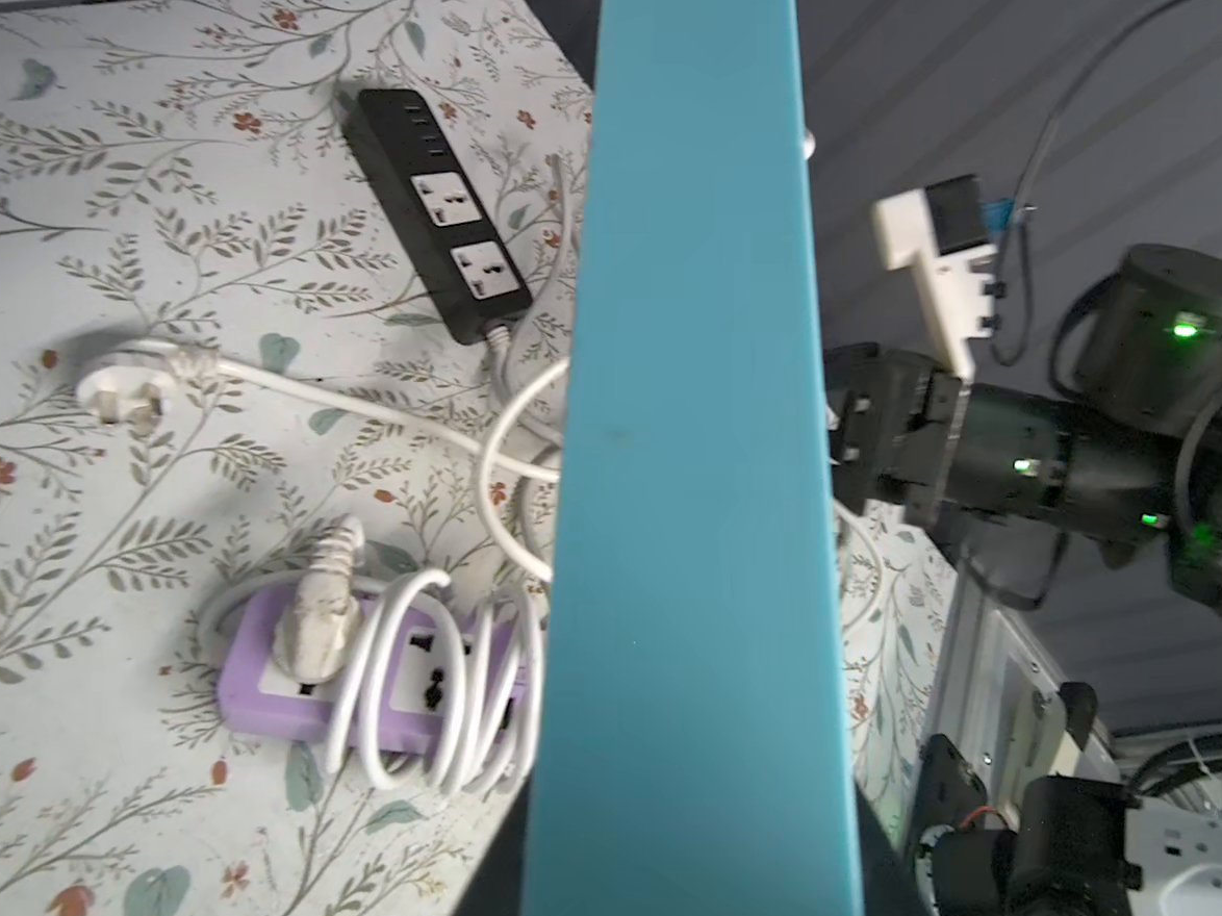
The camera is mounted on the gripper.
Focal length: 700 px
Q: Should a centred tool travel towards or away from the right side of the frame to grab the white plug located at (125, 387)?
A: away from
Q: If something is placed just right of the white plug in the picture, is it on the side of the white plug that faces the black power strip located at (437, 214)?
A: yes
